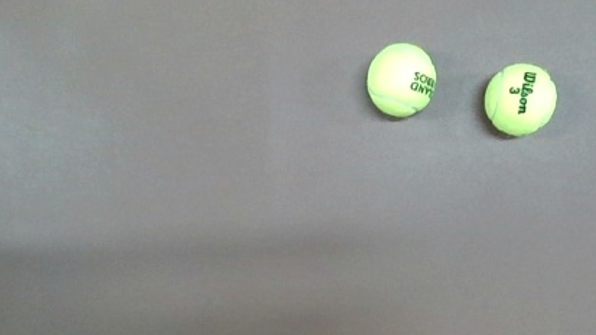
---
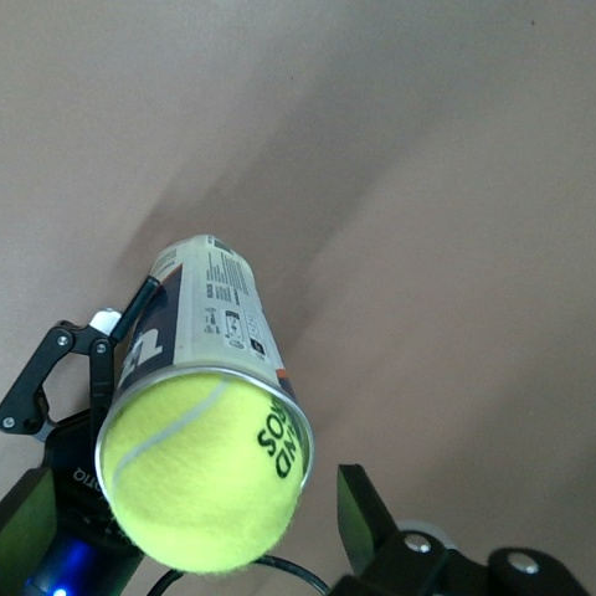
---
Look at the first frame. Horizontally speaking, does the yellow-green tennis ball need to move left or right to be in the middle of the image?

left

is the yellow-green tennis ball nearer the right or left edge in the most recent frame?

left

